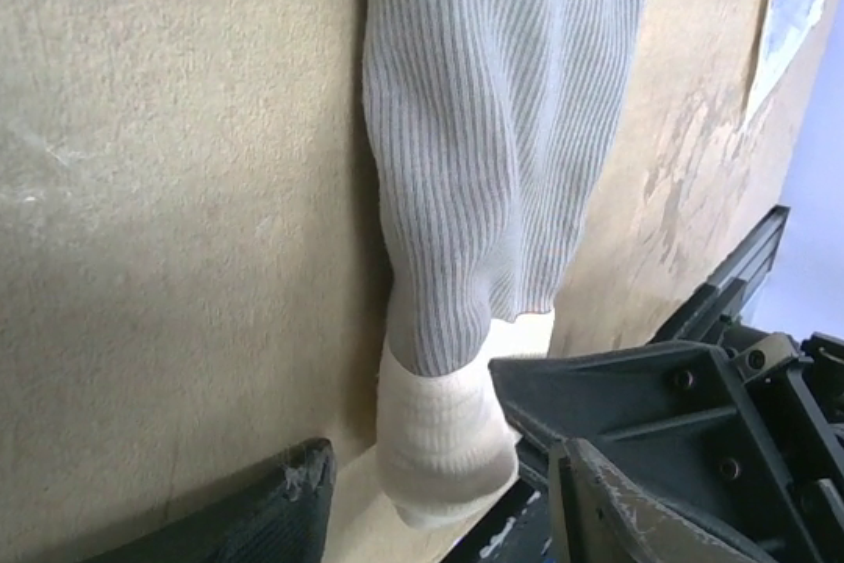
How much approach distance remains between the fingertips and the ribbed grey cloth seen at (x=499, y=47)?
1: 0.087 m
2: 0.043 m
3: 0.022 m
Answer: 2
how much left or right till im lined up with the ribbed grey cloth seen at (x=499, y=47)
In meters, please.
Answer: 0.010 m to the right
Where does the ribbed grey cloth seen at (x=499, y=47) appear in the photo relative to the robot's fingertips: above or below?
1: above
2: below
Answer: 1
